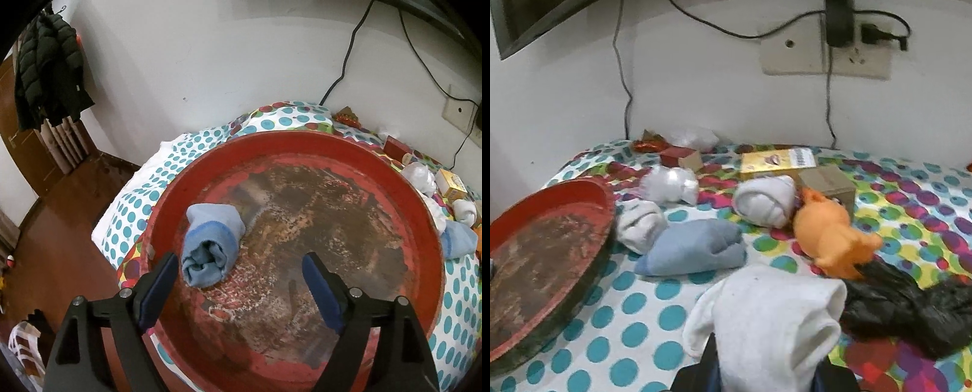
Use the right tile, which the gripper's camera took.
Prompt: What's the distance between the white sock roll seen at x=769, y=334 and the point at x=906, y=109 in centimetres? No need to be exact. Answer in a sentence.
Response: The straight-line distance between the white sock roll seen at x=769, y=334 and the point at x=906, y=109 is 37 cm.

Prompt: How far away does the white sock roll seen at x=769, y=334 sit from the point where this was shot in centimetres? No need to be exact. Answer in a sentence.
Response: The photo places the white sock roll seen at x=769, y=334 at a depth of 9 cm.

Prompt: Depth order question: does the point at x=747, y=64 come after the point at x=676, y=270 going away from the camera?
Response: Yep

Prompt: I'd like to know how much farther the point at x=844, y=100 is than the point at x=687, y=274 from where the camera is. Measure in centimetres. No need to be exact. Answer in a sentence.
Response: The camera's distance to the point at x=844, y=100 is greater than its distance to the point at x=687, y=274 by 12 cm.

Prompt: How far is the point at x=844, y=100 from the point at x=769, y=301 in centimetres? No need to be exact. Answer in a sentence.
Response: distance from the point at x=844, y=100 to the point at x=769, y=301 is roughly 36 cm

